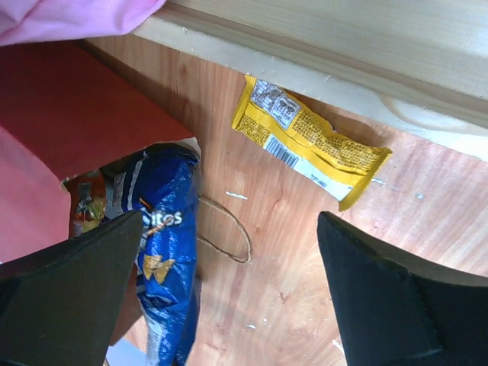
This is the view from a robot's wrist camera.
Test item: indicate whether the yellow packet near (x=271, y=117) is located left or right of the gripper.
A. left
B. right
B
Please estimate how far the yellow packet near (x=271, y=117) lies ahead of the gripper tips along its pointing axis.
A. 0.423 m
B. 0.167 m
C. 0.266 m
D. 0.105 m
D
